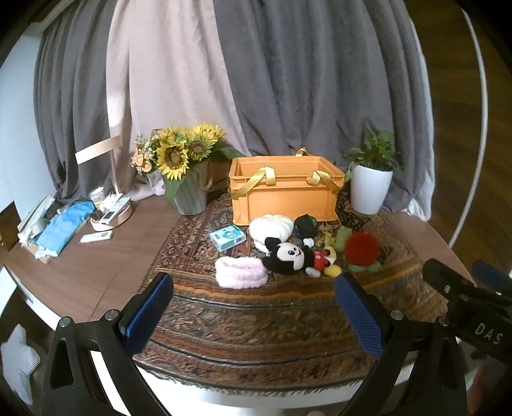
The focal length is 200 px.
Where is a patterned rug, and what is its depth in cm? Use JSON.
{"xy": [256, 323], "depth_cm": 29.1}
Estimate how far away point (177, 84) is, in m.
0.516
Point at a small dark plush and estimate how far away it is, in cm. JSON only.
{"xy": [305, 223], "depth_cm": 44.6}
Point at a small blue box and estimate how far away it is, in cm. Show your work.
Position in the image: (228, 236)
Endpoints: (213, 243), (242, 230)
Size in pixels = √((242 - 213)² + (243 - 230)²) = 32 px
Real size ≈ 7.5 cm
Distance from the camera = focal length · real size / size in pixels = 200 · 7.5 / 32 = 46.9 cm
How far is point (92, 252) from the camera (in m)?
0.436
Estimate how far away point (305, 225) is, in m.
0.445
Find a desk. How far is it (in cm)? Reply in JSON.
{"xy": [95, 265], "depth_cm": 39.3}
